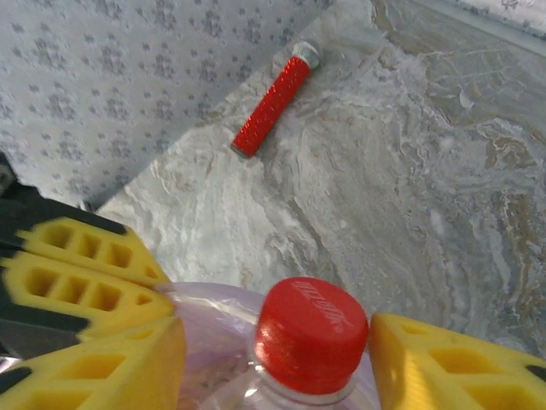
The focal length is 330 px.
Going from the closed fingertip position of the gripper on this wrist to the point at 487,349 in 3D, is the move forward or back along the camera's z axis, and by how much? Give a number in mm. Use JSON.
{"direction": "back", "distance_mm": 24}

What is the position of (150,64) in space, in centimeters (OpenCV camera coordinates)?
(-21.8, -24.8, 58.3)

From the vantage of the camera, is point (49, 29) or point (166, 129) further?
point (166, 129)

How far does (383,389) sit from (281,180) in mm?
440

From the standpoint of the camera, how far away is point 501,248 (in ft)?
1.192

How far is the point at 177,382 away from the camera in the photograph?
8.8 centimetres

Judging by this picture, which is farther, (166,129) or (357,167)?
(166,129)

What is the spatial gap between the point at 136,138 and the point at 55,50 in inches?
7.93

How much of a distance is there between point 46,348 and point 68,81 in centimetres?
53.6

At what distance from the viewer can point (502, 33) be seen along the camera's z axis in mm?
473

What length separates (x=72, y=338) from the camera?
12.1 cm

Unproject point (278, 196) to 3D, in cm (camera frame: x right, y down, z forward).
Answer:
(0.7, -1.3, 50.5)

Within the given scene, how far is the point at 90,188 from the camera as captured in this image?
0.682 meters

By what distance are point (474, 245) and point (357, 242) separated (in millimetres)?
132

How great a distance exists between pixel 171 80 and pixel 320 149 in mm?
323

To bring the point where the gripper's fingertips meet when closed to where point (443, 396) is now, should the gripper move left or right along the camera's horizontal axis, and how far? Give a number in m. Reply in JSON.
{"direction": "right", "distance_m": 0.027}

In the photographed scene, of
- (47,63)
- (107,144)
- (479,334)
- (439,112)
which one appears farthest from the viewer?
(107,144)

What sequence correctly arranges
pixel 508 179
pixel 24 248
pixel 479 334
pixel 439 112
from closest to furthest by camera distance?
pixel 24 248
pixel 479 334
pixel 508 179
pixel 439 112

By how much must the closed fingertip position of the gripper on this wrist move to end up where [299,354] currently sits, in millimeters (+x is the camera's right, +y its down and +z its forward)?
(5, 2, -10)

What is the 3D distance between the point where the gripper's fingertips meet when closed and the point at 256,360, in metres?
0.011

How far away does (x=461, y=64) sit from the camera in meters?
0.472

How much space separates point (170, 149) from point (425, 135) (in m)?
0.453

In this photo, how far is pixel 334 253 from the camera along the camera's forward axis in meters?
0.436

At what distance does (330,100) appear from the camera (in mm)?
539

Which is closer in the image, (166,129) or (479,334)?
(479,334)

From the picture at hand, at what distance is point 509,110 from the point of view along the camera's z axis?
1.377 feet

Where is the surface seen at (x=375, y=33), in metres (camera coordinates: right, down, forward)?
(0.172, -0.290, 0.558)
